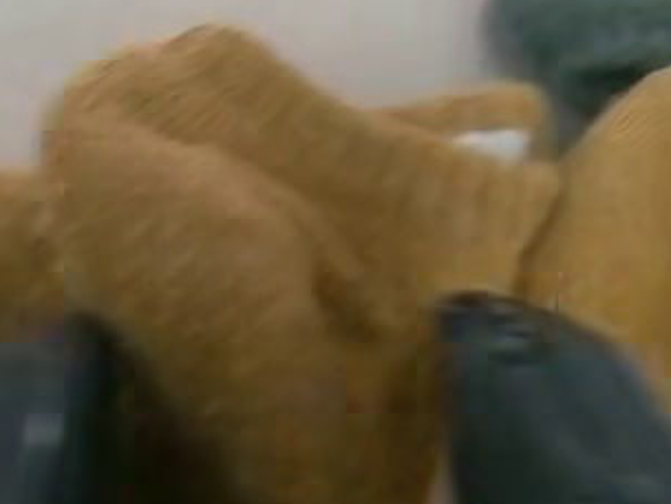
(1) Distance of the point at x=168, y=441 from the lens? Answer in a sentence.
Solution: The point at x=168, y=441 lies at roughly 80 millimeters from the camera.
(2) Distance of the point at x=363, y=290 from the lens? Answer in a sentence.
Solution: The point at x=363, y=290 lies at roughly 97 millimeters from the camera.
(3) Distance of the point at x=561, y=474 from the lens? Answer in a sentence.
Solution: The point at x=561, y=474 lies at roughly 68 millimeters from the camera.
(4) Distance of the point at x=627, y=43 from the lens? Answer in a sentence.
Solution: The point at x=627, y=43 lies at roughly 157 millimeters from the camera.
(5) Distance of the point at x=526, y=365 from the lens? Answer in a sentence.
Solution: The point at x=526, y=365 lies at roughly 76 millimeters from the camera.
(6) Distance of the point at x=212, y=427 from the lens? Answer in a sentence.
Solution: The point at x=212, y=427 lies at roughly 78 millimeters from the camera.
